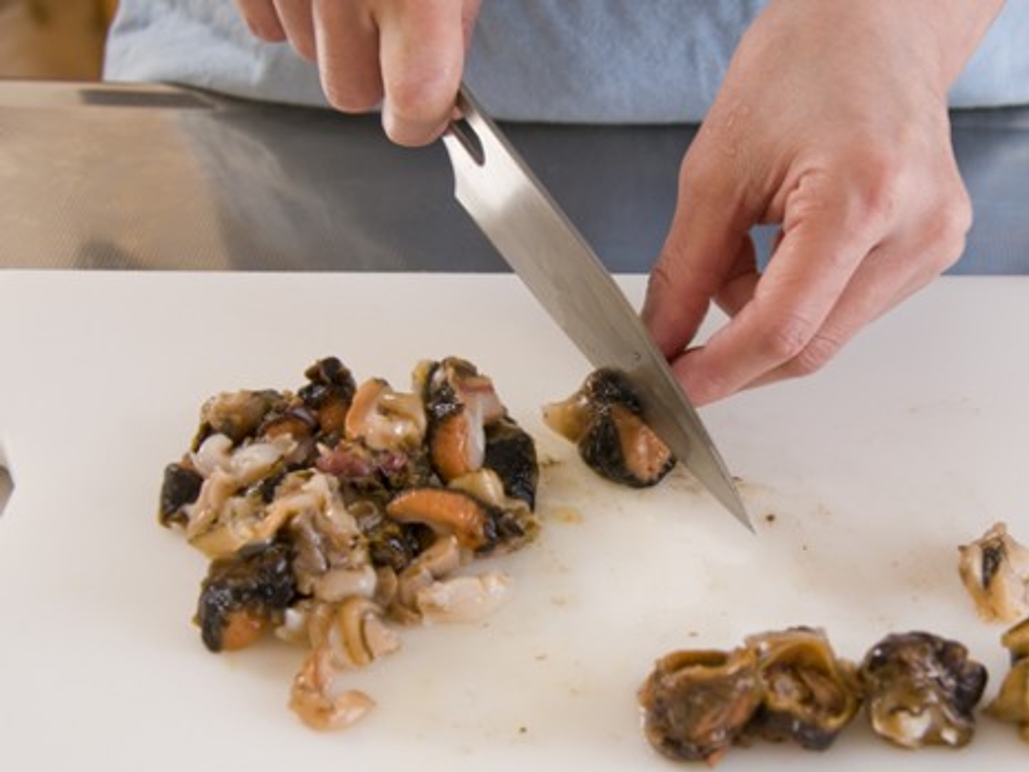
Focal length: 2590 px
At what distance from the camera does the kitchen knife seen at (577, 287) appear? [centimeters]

73.8

